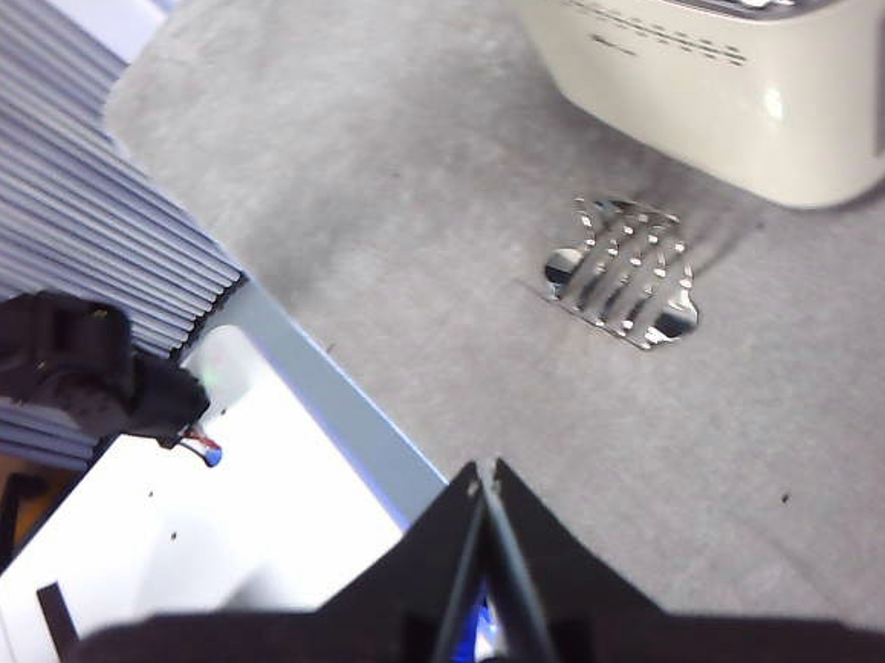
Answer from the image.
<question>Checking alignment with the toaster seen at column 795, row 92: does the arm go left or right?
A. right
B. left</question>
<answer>A</answer>
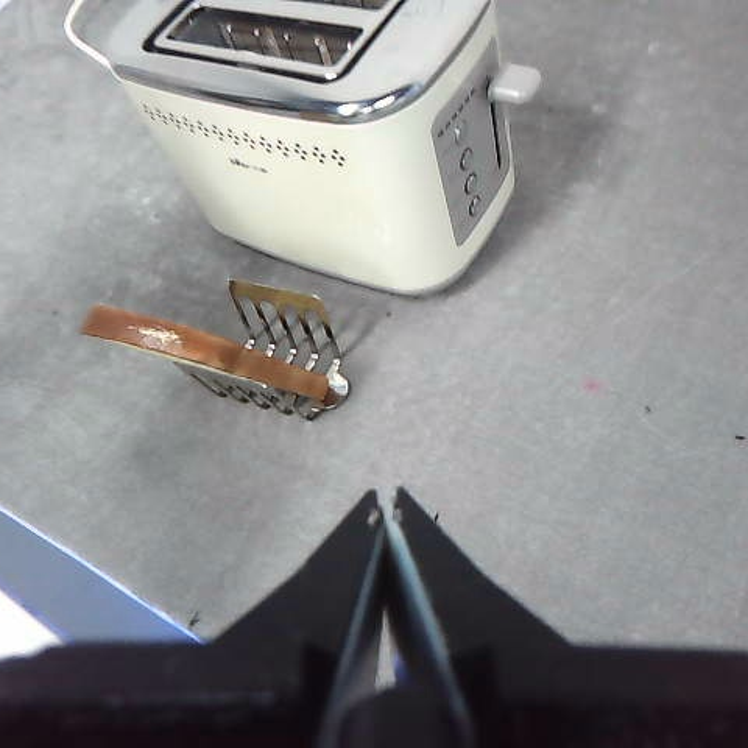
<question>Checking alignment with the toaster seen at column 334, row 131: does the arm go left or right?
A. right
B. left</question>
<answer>B</answer>
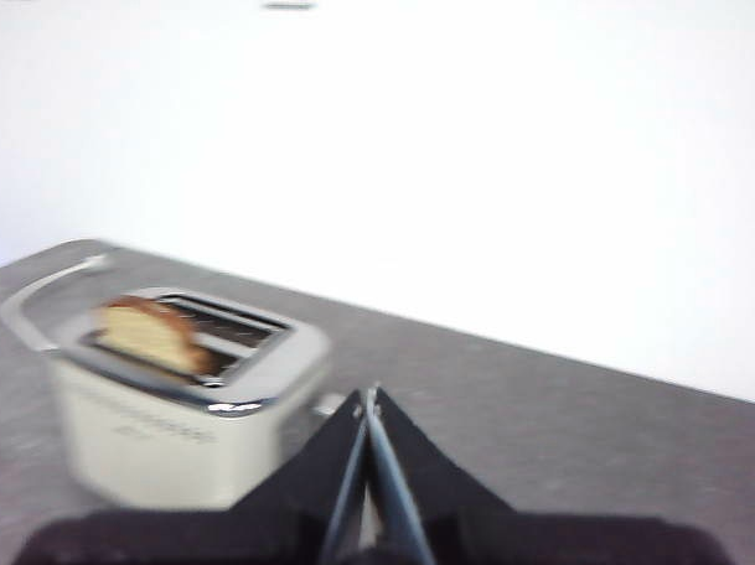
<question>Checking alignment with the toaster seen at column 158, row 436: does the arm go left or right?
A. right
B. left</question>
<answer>B</answer>
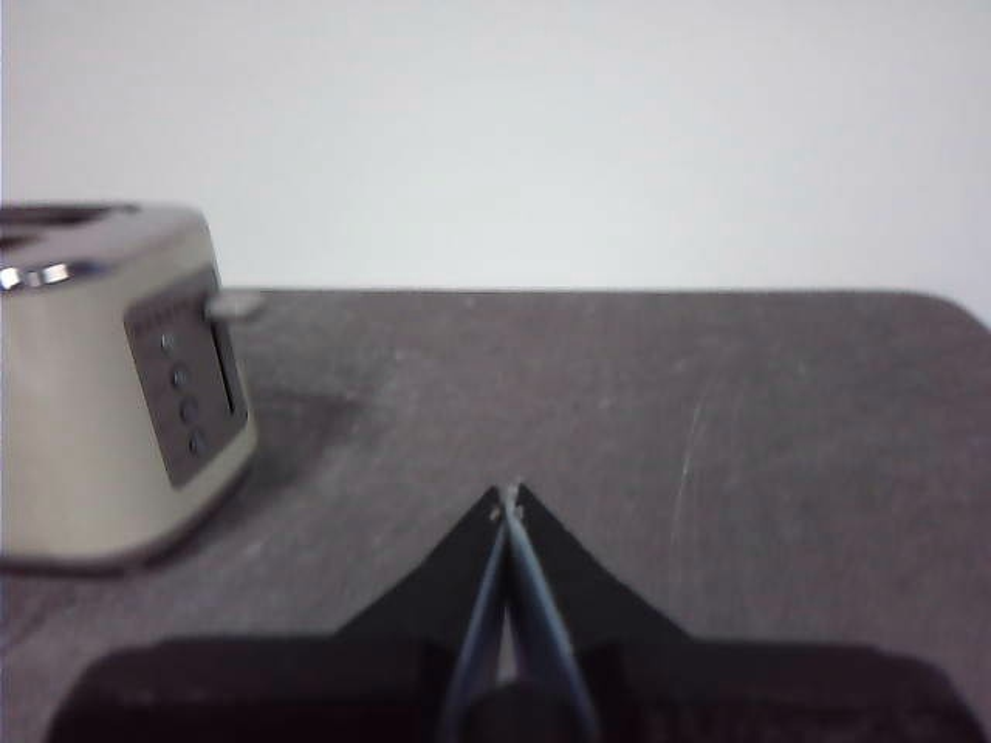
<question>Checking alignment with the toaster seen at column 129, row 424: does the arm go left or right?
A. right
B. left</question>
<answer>B</answer>
